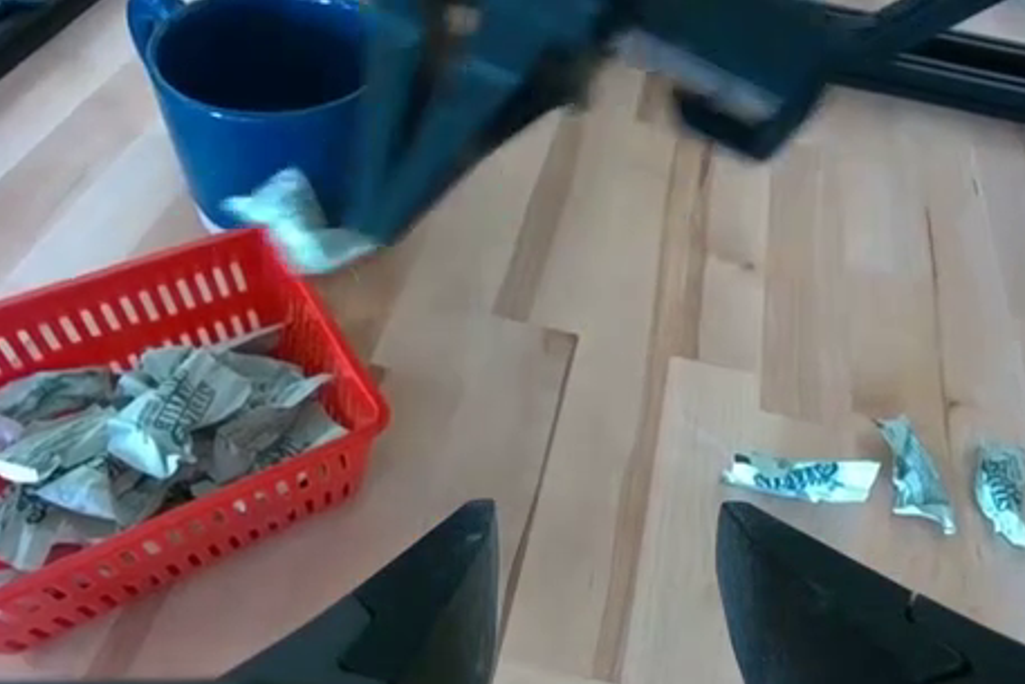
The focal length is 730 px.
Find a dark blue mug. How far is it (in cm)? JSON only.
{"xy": [252, 59], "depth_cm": 34.9}
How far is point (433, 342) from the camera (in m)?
0.333
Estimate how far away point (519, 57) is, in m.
0.183
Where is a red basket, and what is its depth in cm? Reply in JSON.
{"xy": [211, 290], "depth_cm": 29.0}
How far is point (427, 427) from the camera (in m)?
0.306
